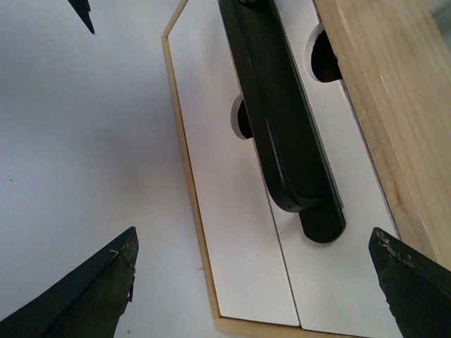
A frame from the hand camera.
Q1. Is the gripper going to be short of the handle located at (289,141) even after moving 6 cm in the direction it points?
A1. Yep

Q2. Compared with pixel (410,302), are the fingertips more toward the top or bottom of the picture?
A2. Top

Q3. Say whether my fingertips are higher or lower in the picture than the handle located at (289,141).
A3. Lower

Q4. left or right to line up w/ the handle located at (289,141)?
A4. Right

